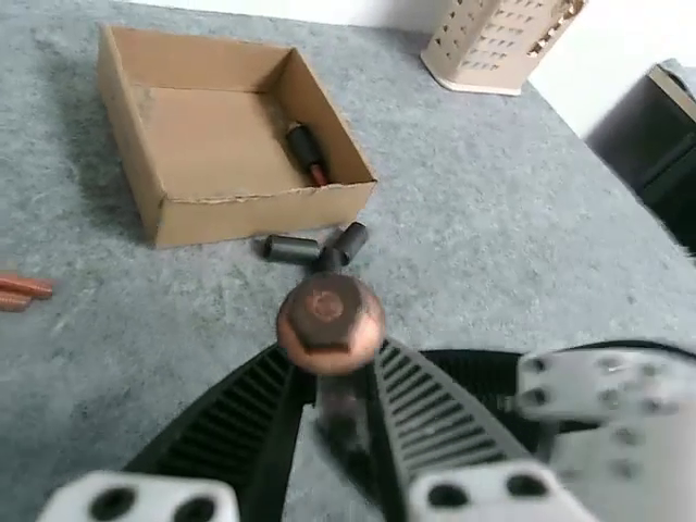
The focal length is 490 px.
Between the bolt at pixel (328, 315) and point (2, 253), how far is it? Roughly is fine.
That's roughly 221 mm.
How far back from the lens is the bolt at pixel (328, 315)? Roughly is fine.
Its depth is about 107 mm.
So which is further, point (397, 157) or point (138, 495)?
Point (397, 157) is more distant.
